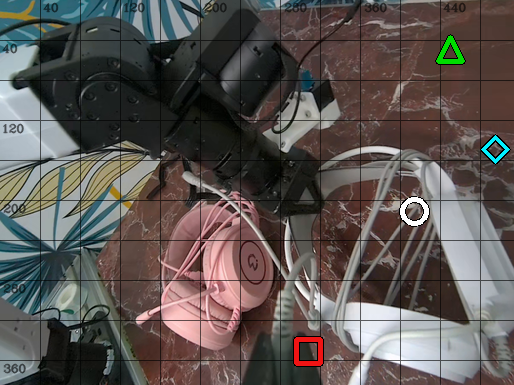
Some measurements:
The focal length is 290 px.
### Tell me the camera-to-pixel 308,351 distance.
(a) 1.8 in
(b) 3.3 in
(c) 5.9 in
(b) 3.3 in

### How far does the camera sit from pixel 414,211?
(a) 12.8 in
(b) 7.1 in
(a) 12.8 in

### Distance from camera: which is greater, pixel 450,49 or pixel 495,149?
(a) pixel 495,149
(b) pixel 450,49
(b) pixel 450,49

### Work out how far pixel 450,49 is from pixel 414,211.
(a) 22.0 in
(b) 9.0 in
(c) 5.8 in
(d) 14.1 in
(b) 9.0 in

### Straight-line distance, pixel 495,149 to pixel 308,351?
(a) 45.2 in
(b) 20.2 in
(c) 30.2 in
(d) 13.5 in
(d) 13.5 in

